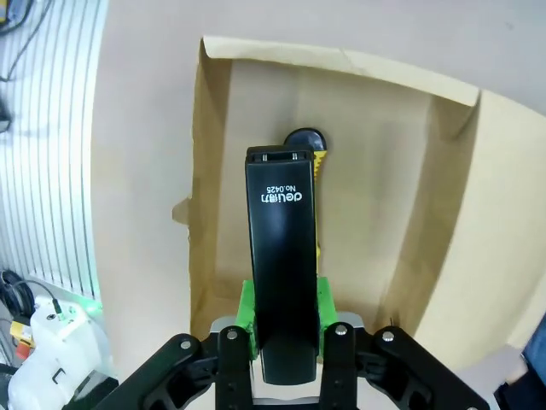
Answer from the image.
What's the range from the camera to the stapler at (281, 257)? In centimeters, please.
About 12 centimeters
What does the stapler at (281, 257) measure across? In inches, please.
About 1 inch
